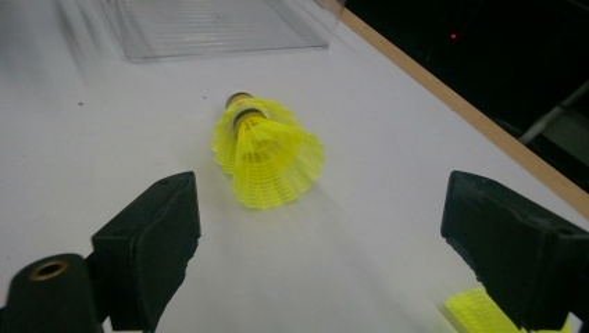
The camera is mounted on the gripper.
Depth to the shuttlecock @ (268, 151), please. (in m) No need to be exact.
0.23 m.

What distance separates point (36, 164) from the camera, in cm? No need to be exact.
The camera is 19 cm from point (36, 164).

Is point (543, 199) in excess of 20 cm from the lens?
Yes.

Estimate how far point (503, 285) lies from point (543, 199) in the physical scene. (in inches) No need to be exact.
Best guess: 12 in.

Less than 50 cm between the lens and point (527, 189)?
Yes.

